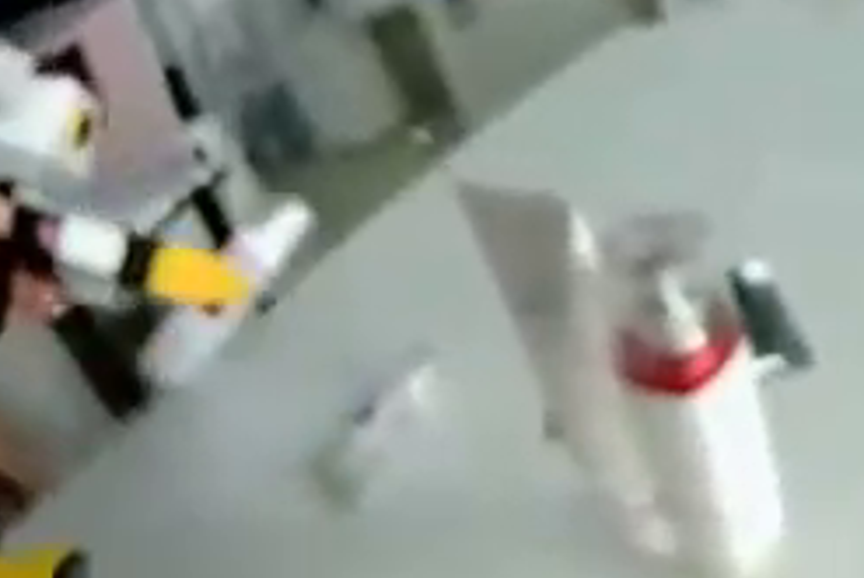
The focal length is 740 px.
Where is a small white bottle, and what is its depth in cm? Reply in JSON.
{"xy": [690, 383], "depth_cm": 23.7}
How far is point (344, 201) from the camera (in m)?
3.352
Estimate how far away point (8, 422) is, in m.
1.522
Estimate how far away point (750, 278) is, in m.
0.476
